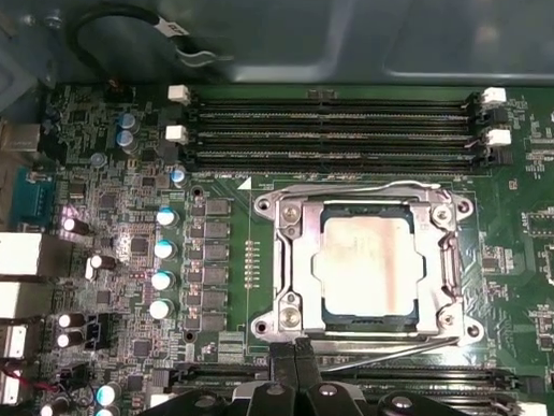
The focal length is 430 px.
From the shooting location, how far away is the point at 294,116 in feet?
0.687

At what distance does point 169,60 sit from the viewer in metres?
0.196

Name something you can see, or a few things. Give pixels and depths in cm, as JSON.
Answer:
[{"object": "single cpu cover", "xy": [290, 256], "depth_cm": 19.3}, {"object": "green motherboard", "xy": [553, 288], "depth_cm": 19.6}]

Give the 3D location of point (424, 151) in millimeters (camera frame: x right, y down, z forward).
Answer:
(71, -27, 205)

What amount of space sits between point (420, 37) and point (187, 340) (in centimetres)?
16.5

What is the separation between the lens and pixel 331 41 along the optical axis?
184 millimetres

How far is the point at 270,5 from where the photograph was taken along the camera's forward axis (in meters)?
0.162

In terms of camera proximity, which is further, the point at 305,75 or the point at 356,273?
the point at 305,75

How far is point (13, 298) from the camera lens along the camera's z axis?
0.166 meters

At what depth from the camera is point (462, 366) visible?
18.8 centimetres

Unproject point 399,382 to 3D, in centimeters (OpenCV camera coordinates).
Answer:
(5.2, 7.4, 18.5)

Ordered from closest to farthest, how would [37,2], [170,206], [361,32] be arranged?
[37,2]
[361,32]
[170,206]

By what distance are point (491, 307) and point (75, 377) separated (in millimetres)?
183

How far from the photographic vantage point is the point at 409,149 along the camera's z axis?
20.5 cm

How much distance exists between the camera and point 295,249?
19.3 centimetres

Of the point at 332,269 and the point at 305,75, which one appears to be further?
the point at 305,75

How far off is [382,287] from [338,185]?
51mm

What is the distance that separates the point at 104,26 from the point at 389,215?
0.479 ft
